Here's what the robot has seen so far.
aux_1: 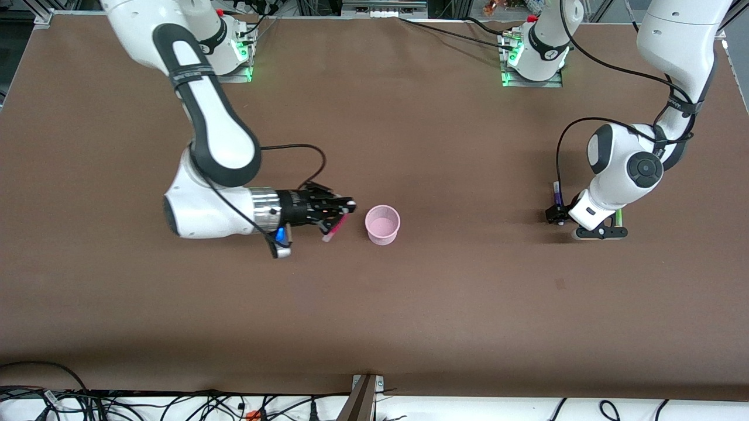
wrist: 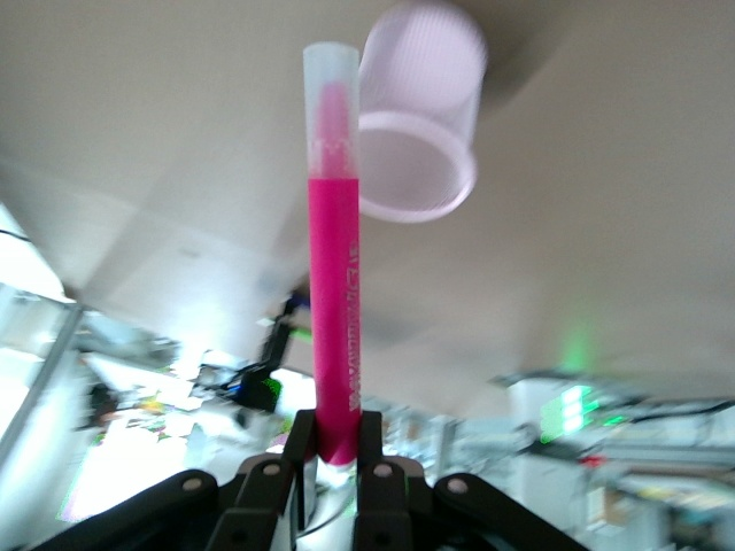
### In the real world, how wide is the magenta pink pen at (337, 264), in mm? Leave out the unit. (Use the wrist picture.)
15

